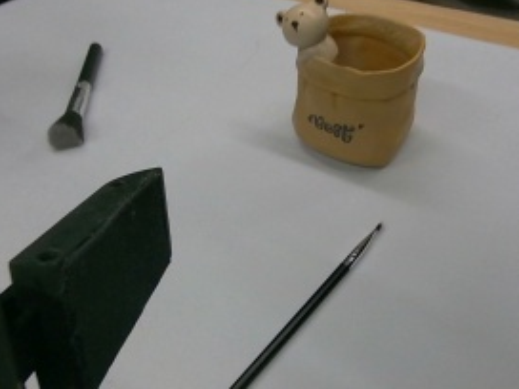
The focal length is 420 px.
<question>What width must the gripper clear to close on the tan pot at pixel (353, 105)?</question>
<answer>around 7.1 cm</answer>
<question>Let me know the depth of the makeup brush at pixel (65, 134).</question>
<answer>around 30.8 cm</answer>
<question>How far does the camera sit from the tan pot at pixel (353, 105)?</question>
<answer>around 24.3 cm</answer>
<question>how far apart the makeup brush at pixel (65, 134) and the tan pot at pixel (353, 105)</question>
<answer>around 21.8 cm</answer>
